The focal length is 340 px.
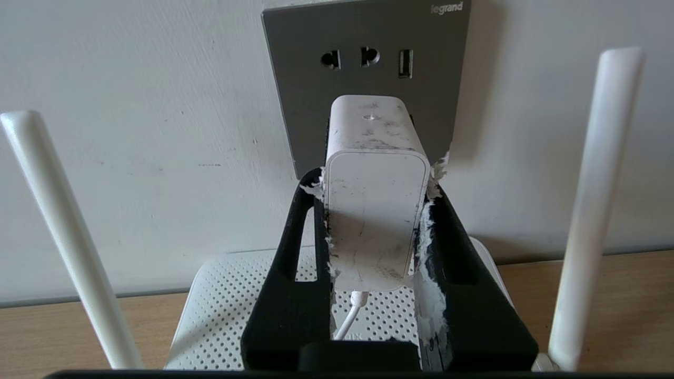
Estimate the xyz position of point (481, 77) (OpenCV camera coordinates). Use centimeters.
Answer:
(7.2, -5.9, 17.1)

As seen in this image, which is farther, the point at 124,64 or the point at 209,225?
the point at 209,225

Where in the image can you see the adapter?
(374, 210)

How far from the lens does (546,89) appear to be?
181 millimetres

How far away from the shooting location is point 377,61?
0.15 metres

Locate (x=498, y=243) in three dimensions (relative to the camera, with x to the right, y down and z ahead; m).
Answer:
(0.121, 0.037, 0.254)

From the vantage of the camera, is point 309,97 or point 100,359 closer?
point 309,97

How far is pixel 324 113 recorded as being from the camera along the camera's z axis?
0.17 m

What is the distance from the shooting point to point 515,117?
0.624 ft

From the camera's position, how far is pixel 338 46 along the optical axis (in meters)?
0.15

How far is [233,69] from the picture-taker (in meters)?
0.16

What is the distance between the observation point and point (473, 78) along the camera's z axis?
171mm

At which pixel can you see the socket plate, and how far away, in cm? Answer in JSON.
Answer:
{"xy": [295, 79], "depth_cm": 15.6}

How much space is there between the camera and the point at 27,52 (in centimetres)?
15.0

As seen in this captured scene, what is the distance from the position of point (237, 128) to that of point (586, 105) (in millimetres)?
194

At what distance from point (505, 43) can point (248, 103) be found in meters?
0.13

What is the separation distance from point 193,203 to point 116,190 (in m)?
0.04

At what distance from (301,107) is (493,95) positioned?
0.332ft

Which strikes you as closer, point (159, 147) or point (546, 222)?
point (159, 147)
